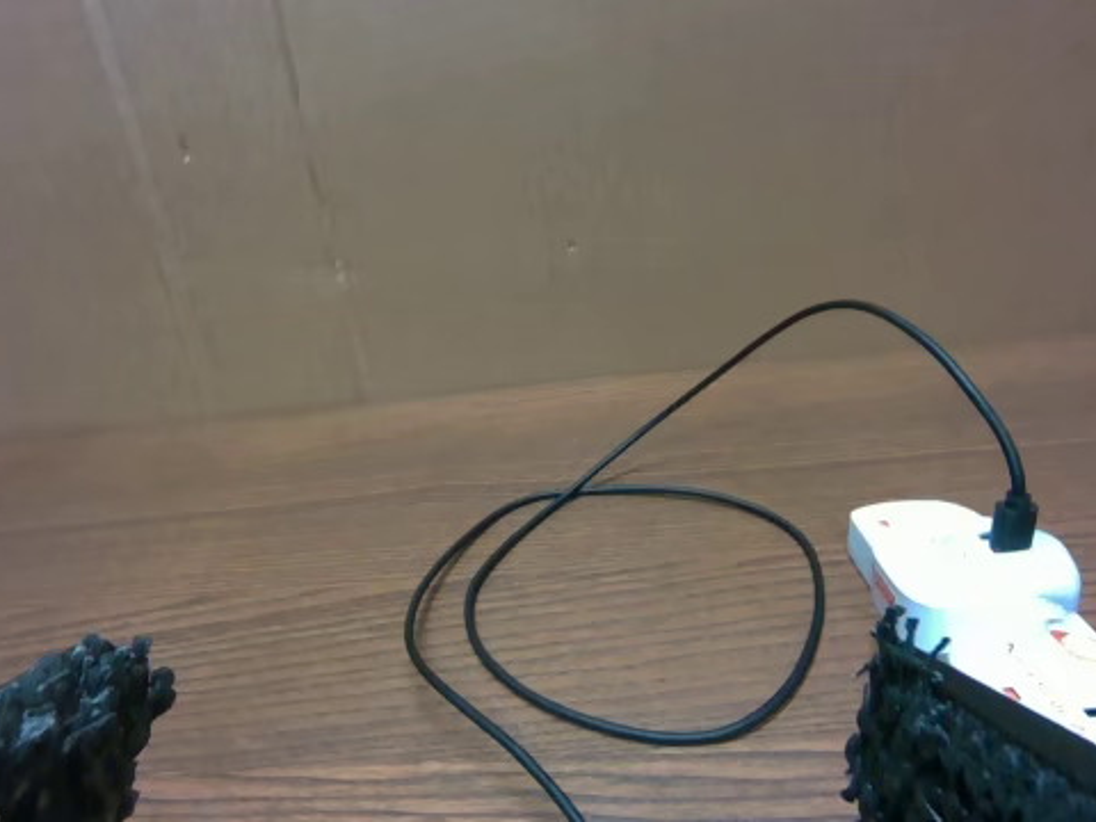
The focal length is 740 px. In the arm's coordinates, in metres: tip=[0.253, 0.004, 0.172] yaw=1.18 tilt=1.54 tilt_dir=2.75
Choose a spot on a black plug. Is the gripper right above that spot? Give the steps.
Black plug: at (1012, 526)
Where the gripper would land: below the image
Gap right in the image ≈ 0.178 m
Gap up in the image ≈ 0.164 m
Image right, in the arm's axes = (cos(yaw), sin(yaw)) = (cos(1.18), sin(1.18)) = (0.381, 0.925)
Image up, in the arm's axes = (-sin(yaw), cos(yaw)) = (-0.925, 0.381)
Move = gap right · image right + gap up · image up = 0.178 · (0.381, 0.925) + 0.164 · (-0.925, 0.381) = (-0.084, 0.227) m
Goal = tip + move = (0.253, 0.004) + (-0.084, 0.227) = (0.169, 0.231) m
Distance to move = √((-0.084)² + 0.227²) = 0.242 m
Lined up (within 0.02 m)? 0.242 ≥ 0.02, so no
